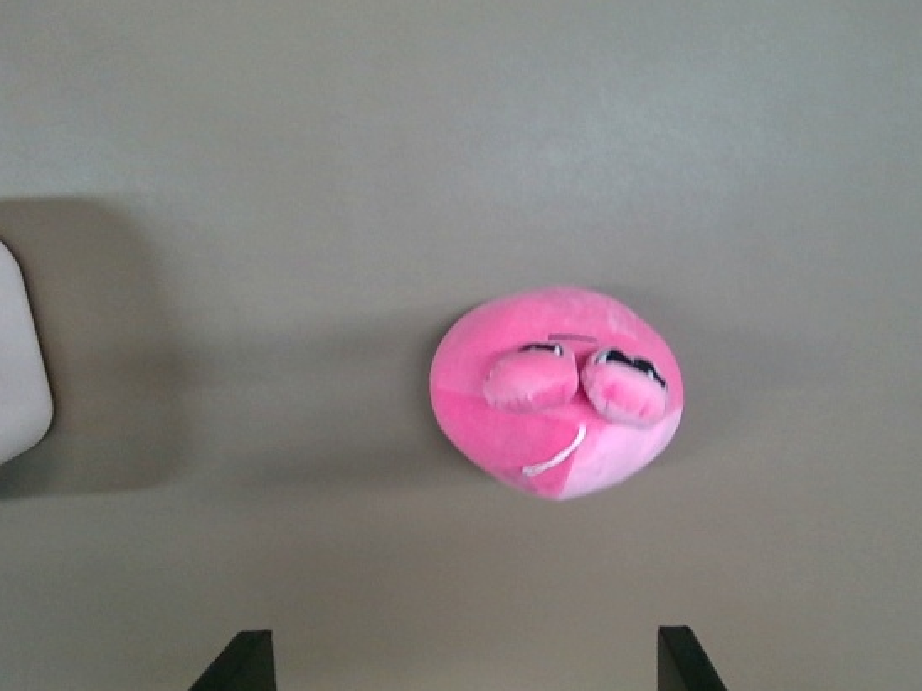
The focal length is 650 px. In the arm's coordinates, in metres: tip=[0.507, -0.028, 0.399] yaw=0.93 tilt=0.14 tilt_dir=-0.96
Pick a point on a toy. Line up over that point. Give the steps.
Toy: pixel (556, 387)
Going straight down, the gripper lands at: (502, 410)
Error right in the image ≈ 0.030 m
Error up in the image ≈ 0.016 m
Image right, in the arm's axes = (cos(yaw), sin(yaw)) = (cos(0.93), sin(0.93)) = (0.598, 0.802)
Image up, in the arm's axes = (-sin(yaw), cos(yaw)) = (-0.802, 0.598)
Move = error right · image right + error up · image up = 0.030 · (0.598, 0.802) + 0.016 · (-0.802, 0.598) = (0.005, 0.034) m
Goal = tip + move = (0.507, -0.028) + (0.005, 0.034) = (0.512, 0.006) m
Length of the move = √(0.005² + 0.034²) = 0.034 m
Already lined up (within 0.02 m)? 0.034 ≥ 0.02, so no
